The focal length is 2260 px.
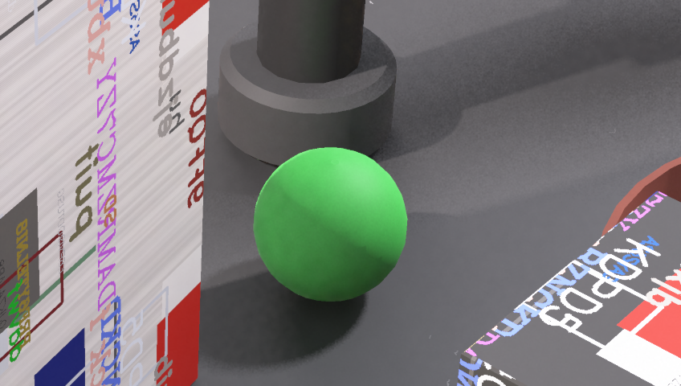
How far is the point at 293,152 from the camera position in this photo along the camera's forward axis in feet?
2.94

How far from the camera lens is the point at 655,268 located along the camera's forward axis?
62.2 cm

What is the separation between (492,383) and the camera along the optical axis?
0.59 metres

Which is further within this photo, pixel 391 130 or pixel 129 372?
pixel 391 130

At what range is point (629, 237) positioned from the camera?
24.89 inches

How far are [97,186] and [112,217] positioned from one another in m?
0.02

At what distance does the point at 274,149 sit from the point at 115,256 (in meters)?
0.20

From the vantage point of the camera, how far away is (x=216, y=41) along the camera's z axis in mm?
977

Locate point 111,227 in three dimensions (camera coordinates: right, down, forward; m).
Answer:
(-0.071, 0.011, 0.701)

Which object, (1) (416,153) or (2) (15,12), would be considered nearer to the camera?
(2) (15,12)

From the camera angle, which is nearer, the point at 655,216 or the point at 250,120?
the point at 655,216

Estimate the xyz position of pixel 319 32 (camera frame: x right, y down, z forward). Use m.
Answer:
(-0.008, -0.062, 0.879)

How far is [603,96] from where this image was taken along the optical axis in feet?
3.15

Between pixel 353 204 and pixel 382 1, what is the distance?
224mm

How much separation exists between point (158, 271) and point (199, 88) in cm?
6.4

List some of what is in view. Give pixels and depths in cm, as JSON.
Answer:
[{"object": "ball", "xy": [330, 224], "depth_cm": 80.4}]

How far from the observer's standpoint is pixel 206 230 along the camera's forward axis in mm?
871

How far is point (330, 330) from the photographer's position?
82.8 cm
